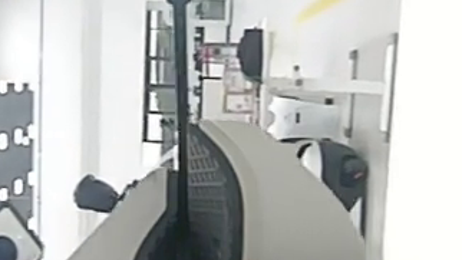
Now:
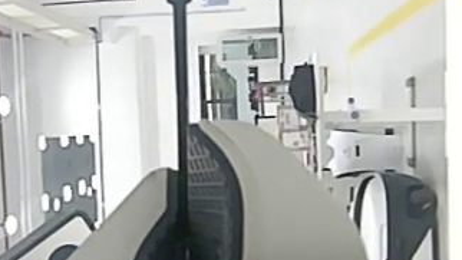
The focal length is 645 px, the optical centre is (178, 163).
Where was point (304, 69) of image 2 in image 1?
[253, 33]
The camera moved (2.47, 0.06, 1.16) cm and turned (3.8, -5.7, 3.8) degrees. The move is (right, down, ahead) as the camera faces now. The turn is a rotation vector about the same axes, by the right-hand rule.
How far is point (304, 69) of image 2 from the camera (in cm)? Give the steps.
Match in image 1: (253, 33)
Lens distortion: small
Corrected for the turn = (253, 33) rotated by (-3.8, 5.7, -3.8) degrees = (310, 68)
Parallax in x = 310 - 304 = 6 px, too small to triangulate
Depth by eye ≈ 267.9 cm
